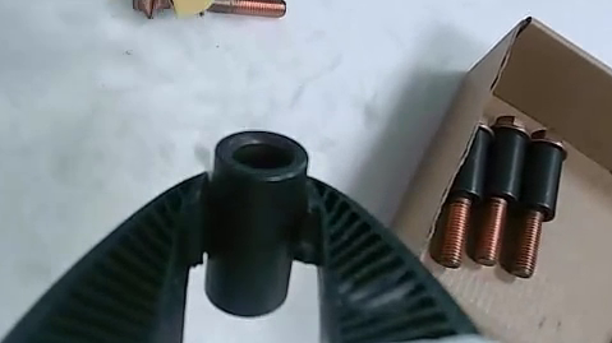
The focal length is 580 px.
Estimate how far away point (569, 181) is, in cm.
28.6
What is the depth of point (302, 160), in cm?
12.4
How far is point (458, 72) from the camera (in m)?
0.305
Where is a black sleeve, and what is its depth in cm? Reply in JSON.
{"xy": [253, 232], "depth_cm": 12.2}
